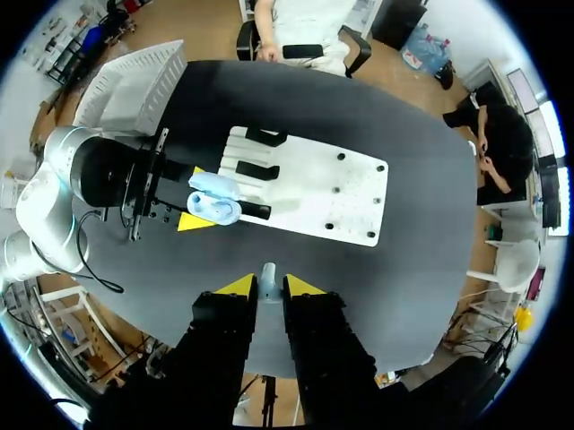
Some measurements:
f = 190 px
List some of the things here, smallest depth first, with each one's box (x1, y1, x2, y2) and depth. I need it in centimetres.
- yellow object: [178, 167, 216, 232]; 17.0 cm
- white plastic board: [218, 127, 388, 246]; 30.8 cm

